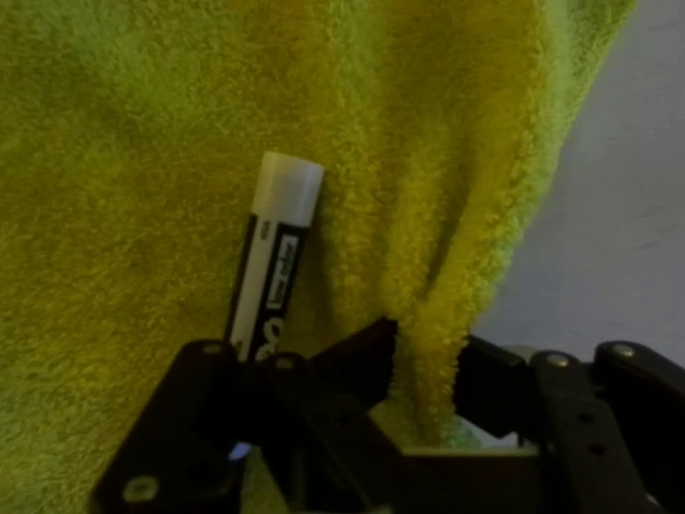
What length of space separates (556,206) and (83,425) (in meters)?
0.160

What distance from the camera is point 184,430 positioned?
0.312 ft

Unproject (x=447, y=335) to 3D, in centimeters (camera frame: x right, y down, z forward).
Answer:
(2.6, 2.0, 13.5)

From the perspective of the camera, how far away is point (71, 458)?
0.148m

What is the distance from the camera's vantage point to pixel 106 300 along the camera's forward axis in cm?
14.6

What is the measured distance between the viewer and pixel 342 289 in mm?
151

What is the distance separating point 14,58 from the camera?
0.132 m

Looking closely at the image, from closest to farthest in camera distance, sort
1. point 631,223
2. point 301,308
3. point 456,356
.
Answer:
point 456,356 < point 301,308 < point 631,223

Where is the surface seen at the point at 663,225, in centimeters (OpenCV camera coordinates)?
(10.4, -1.0, 17.9)

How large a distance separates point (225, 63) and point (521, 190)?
8.6 cm

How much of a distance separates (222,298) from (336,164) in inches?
2.02

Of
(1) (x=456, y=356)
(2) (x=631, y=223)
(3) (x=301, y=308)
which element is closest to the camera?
(1) (x=456, y=356)

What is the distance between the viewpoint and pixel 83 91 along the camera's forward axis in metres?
0.137

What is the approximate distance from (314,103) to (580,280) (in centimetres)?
10.5

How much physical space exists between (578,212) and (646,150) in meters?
0.028

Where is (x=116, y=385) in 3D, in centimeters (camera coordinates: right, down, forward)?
(-6.6, 3.8, 14.9)

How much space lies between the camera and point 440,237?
0.144 metres

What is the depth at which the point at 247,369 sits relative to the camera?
0.118 meters

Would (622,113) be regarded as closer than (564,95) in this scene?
No

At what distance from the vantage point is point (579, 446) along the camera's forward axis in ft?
0.294

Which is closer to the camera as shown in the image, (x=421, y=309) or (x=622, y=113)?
(x=421, y=309)
